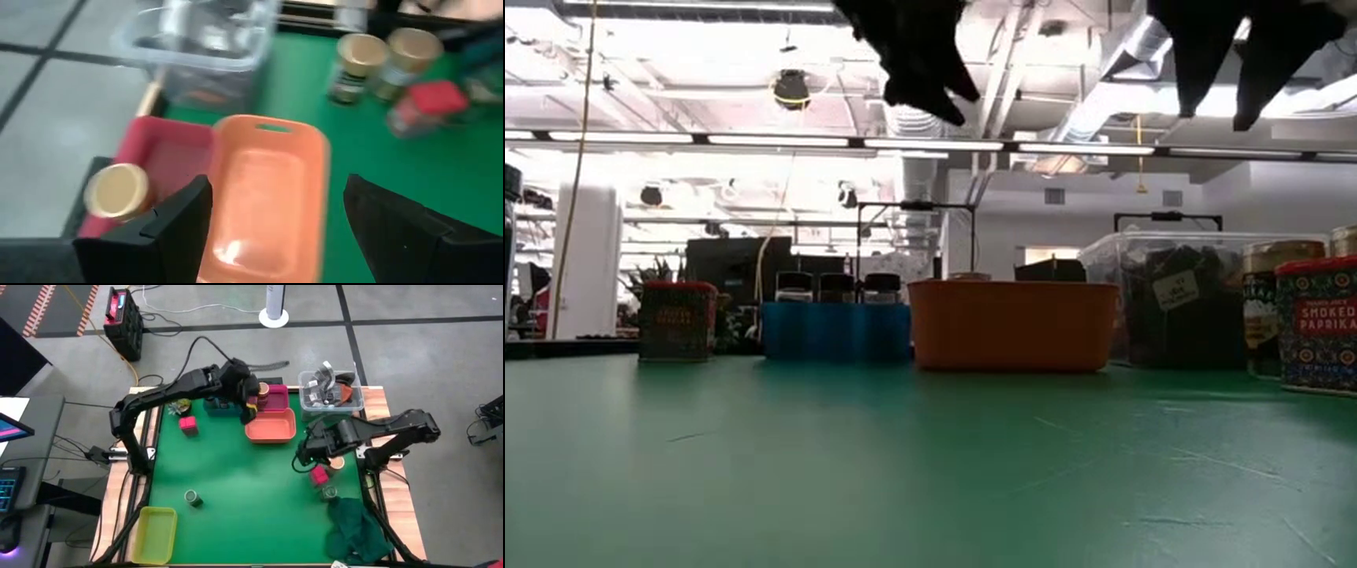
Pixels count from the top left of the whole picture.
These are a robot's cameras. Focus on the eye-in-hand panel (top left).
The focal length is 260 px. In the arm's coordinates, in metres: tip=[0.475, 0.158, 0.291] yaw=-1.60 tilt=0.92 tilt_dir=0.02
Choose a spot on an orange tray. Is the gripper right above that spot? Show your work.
Orange tray: at (267, 189)
Where the gripper would land: (275, 267)
Offset right in the image ≈ -0.006 m
Offset up in the image ≈ 0.105 m
Image right, in the arm's axes = (cos(yaw), sin(yaw)) = (cos(-1.60), sin(-1.60)) = (-0.029, -1.000)
Image up, in the arm's axes = (-sin(yaw), cos(yaw)) = (1.000, -0.029)
Move = offset right * image right + offset up * image up = -0.006 * (-0.029, -1.000) + 0.105 * (1.000, -0.029) = (0.105, 0.003) m
Target = tip + move = (0.475, 0.158) + (0.105, 0.003) = (0.580, 0.161) m
Length of the move = sqrt(0.105^2 + 0.003^2) = 0.105 m
Lined up (within 0.02 m)? 0.105 >= 0.02, so no
